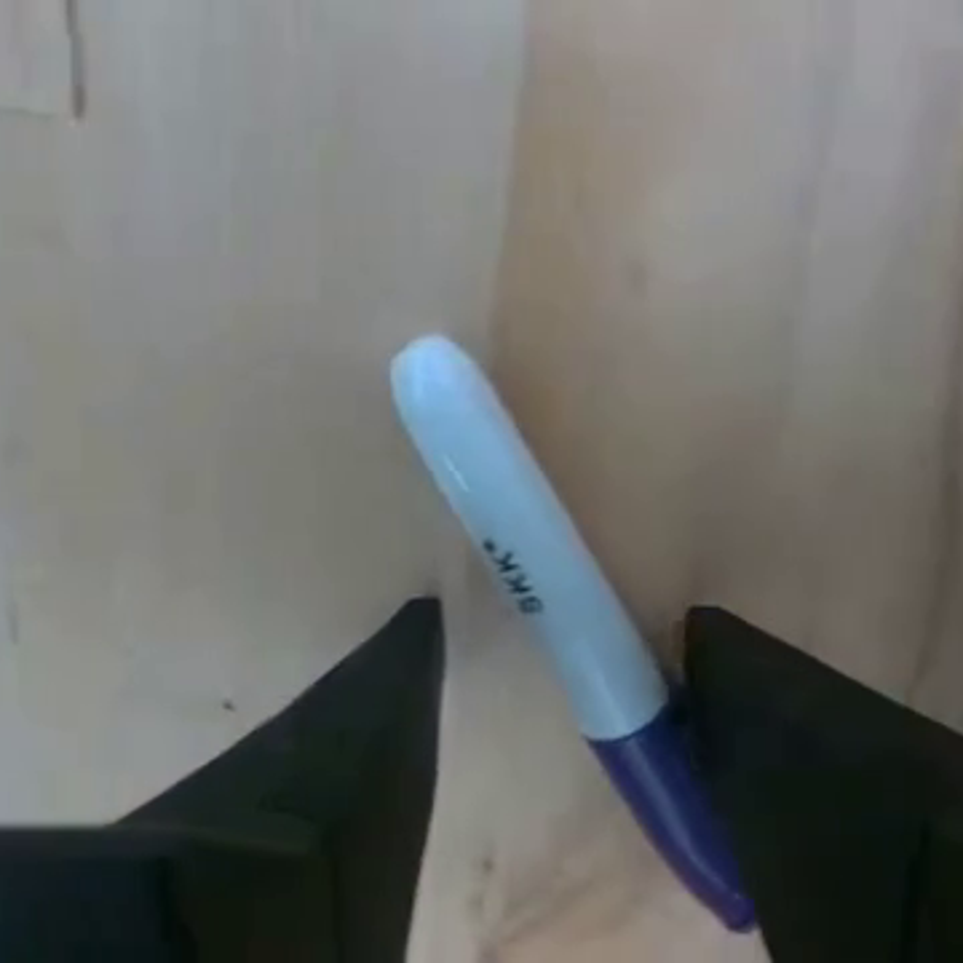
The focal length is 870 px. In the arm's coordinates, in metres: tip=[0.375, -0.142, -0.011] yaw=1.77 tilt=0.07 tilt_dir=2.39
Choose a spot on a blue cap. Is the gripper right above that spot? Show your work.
Blue cap: at (672, 777)
Going straight down, the gripper lands at: (563, 632)
Error right in the picture ≈ 0.009 m
Error up in the picture ≈ -0.009 m
Picture right, in the arm's axes = (cos(yaw), sin(yaw)) = (cos(1.77), sin(1.77)) = (-0.198, 0.980)
Picture up, in the arm's axes = (-sin(yaw), cos(yaw)) = (-0.980, -0.198)
Move = error right × picture right + error up × picture up = 0.009 × (-0.198, 0.980) + (-0.009) × (-0.980, -0.198) = (0.007, 0.011) m
Goal = tip + move = (0.375, -0.142) + (0.007, 0.011) = (0.382, -0.131) m
Distance to move = √(0.007² + 0.011²) = 0.013 m
Lined up (within 0.02 m)? 0.013 < 0.02, so yes
